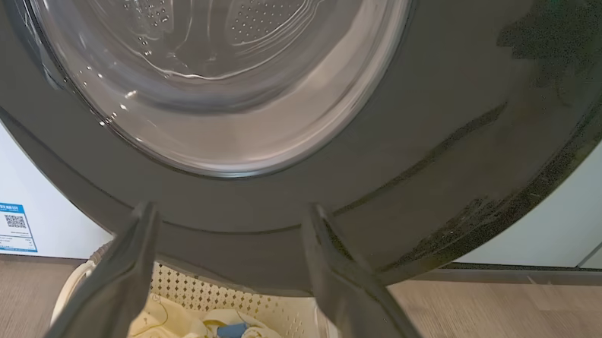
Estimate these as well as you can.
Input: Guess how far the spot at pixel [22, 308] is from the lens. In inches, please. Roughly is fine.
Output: Roughly 19 in from the viewpoint.
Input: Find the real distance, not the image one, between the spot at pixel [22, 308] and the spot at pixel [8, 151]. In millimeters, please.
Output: About 253 mm, straight-line.
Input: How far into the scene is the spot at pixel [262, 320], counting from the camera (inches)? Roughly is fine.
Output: Its depth is about 21 in.
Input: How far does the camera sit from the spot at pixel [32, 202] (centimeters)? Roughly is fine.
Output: I'd estimate 46 cm.
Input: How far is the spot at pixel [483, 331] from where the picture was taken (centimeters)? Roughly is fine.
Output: Around 70 cm.
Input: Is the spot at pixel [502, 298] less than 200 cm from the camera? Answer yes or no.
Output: yes
